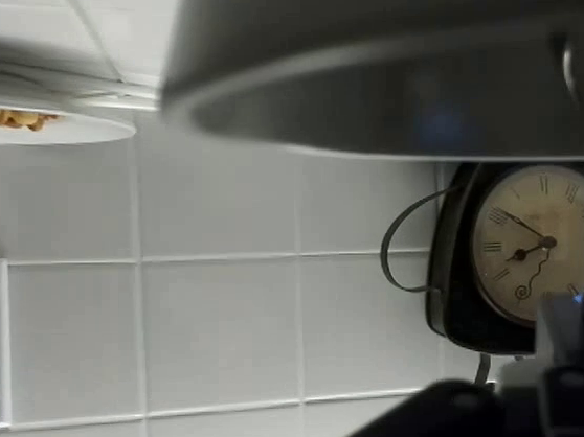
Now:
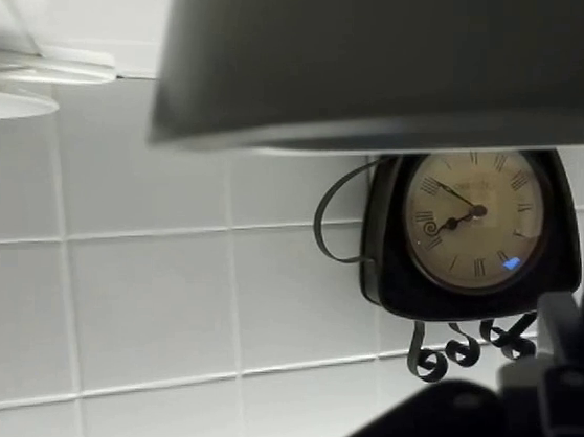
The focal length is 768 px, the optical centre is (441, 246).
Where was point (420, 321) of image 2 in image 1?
[485, 354]
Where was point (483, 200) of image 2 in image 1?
[552, 231]
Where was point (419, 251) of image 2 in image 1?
[486, 282]
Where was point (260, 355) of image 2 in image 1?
[323, 383]
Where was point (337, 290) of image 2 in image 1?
[403, 320]
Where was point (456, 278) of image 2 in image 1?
[524, 311]
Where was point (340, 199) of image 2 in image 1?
[408, 227]
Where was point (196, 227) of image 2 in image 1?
[264, 252]
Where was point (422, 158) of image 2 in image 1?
[490, 186]
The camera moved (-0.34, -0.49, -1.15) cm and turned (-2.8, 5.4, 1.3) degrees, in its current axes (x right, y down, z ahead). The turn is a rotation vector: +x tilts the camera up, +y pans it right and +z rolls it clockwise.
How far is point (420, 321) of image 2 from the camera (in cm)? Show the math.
Match in image 1: (485, 354)
Lens distortion: small
With the camera's turn undone = (485, 354) rotated by (2.8, -5.4, -1.3) degrees = (415, 316)
Shift in x = 415 - 420 = -5 px, too small to triangulate
Estimated depth ~ 61.2 cm
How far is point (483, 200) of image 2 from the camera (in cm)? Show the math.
Match in image 1: (552, 231)
Lens distortion: small
With the camera's turn undone = (552, 231) rotated by (2.8, -5.4, -1.3) degrees = (478, 192)
Shift in y = 192 - 200 = -8 px, too small to triangulate
Estimated depth ~ 60.5 cm
